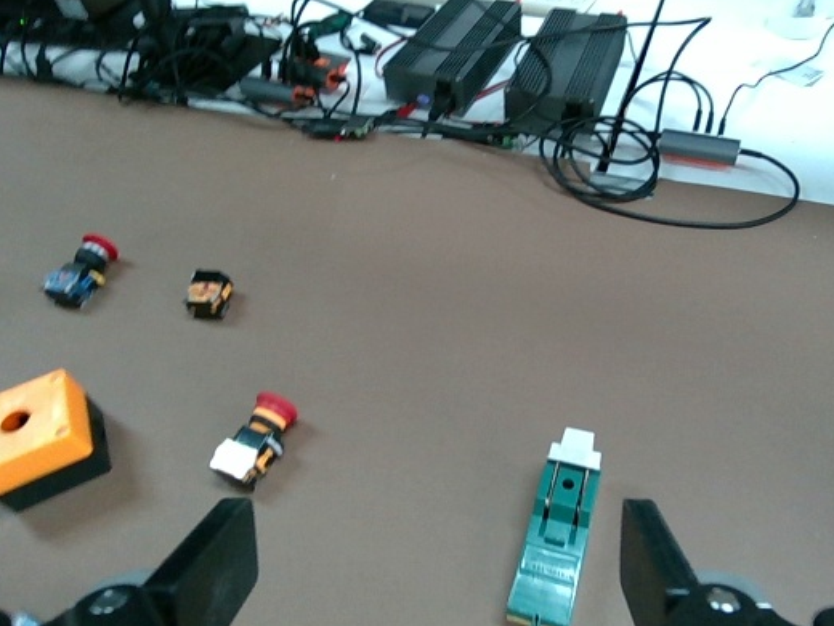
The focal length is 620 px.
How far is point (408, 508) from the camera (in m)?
0.494
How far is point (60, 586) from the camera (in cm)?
46.3
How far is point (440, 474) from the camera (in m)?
0.511
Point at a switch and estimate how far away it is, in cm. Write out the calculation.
Pixel: (554, 549)
Opposite edges: (528, 525), (587, 537)
Span in pixels = √((587 - 528)² + (537 - 525)²) = 60 px
True span ≈ 4.2 cm
Depth = focal length × true span / span in pixels = 620 × 4.2 / 60 = 43.4 cm
